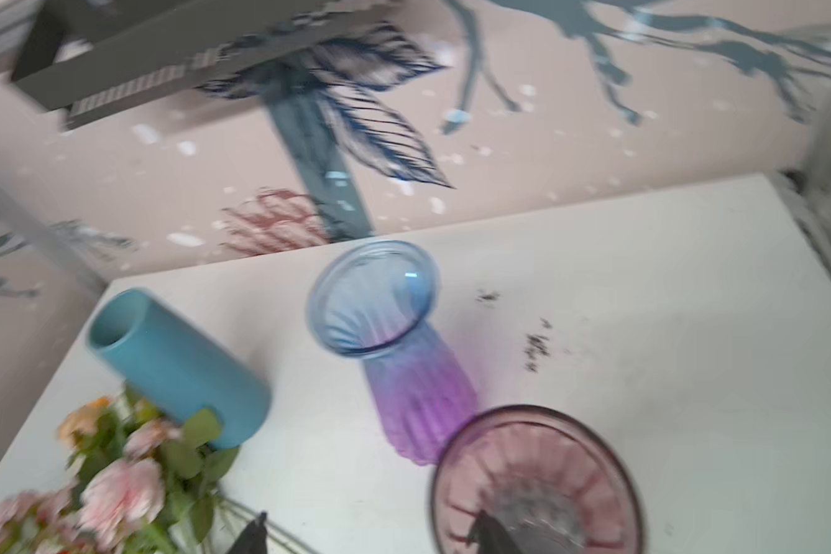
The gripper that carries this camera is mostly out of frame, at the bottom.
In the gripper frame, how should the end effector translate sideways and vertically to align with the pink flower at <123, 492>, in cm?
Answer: Move 24.0 centimetres to the left and 25.5 centimetres down.
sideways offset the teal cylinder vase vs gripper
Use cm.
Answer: It comes to 19.6 centimetres to the left.
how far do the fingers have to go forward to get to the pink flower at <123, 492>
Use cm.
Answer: Around 22.6 centimetres to go.
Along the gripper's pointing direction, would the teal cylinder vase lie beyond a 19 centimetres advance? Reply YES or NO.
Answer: YES
